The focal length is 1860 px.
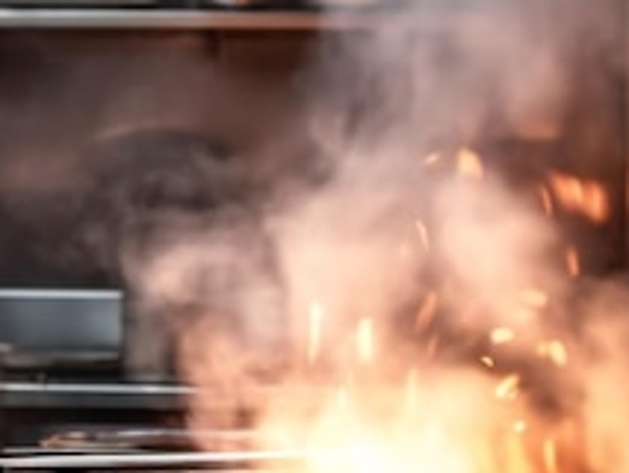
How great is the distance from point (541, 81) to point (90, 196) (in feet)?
4.07

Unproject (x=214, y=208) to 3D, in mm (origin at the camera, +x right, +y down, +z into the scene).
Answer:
(-271, -75, 5049)

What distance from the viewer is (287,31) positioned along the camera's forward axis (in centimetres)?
502

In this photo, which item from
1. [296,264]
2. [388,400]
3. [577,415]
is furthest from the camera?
[296,264]

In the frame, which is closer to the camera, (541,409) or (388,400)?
(541,409)

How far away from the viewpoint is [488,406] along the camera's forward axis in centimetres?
329

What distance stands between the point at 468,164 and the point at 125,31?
0.96 meters

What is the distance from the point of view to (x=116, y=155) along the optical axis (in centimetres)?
506

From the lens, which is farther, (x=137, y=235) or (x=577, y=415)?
(x=137, y=235)

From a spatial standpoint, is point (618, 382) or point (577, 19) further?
point (577, 19)

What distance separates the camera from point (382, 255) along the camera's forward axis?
4.89 metres

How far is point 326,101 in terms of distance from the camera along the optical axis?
5.06 m

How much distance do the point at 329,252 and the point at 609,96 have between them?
84 cm

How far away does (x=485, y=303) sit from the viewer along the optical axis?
4.46 m

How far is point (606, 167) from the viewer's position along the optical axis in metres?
4.76

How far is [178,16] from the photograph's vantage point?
4.51 metres

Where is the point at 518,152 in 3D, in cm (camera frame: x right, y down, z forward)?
(53, -22, 496)

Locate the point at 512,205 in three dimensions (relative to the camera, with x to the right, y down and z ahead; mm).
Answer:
(512, -83, 4950)

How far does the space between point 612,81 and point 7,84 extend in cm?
160

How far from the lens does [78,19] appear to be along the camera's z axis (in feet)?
14.8

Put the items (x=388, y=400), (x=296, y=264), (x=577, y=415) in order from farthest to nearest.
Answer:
(x=296, y=264)
(x=388, y=400)
(x=577, y=415)

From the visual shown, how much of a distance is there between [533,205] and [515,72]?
0.36m

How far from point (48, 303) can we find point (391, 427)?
4.61 feet
